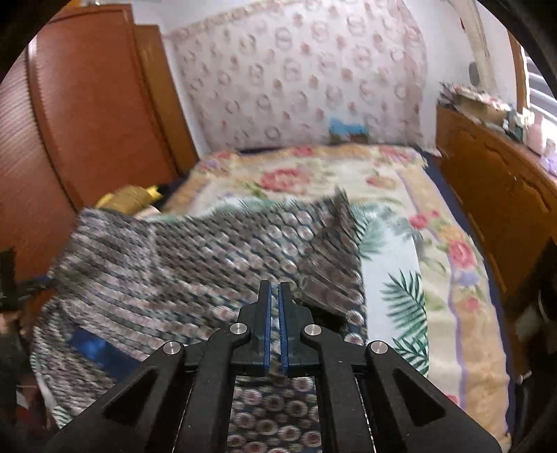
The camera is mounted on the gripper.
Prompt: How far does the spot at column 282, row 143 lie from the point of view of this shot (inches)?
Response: 77.5

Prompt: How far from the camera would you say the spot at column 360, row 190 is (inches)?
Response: 32.9

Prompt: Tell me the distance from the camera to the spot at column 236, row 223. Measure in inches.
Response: 12.2

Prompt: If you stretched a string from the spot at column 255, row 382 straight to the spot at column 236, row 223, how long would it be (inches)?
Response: 8.6

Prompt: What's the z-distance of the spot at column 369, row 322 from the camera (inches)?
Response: 7.0

